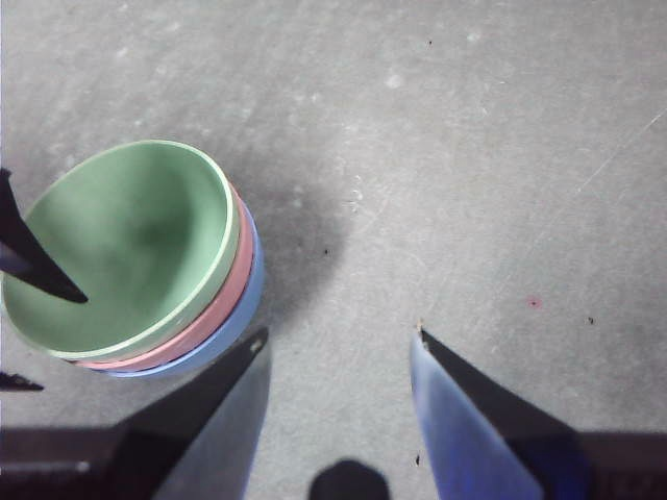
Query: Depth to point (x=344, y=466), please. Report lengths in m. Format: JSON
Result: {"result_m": 0.308}
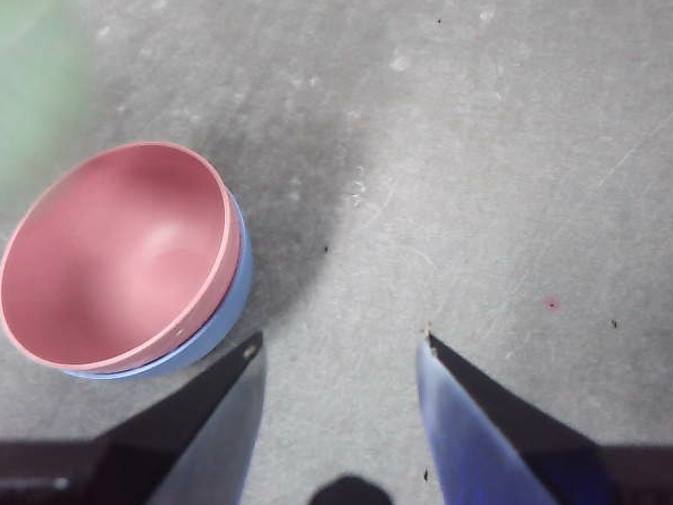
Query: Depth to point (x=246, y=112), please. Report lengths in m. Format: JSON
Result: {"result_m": 0.455}
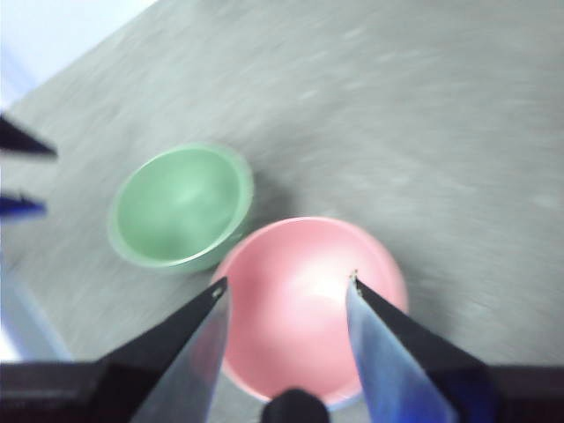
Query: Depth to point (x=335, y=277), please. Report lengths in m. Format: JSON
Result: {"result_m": 0.364}
